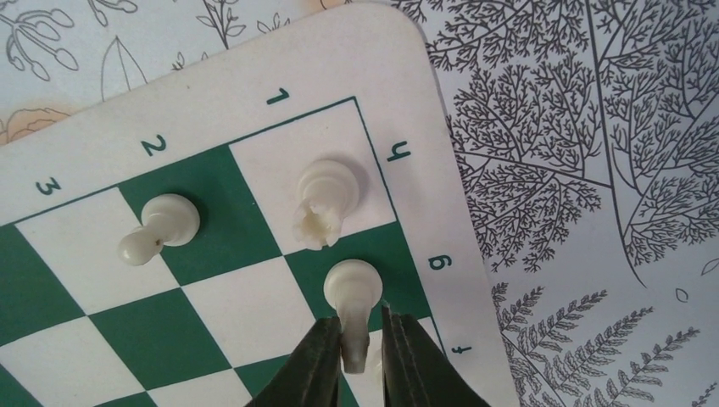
Measured along its longest side, the white pawn @ [170, 216] is about 2 centimeters.
Ranking the white pawn @ [170, 216] and the board @ [175, 331] by depth, the farther comes out as the board.
The real-world distance between the board @ [175, 331] and the white pawn @ [170, 216] is approximately 5 centimeters.
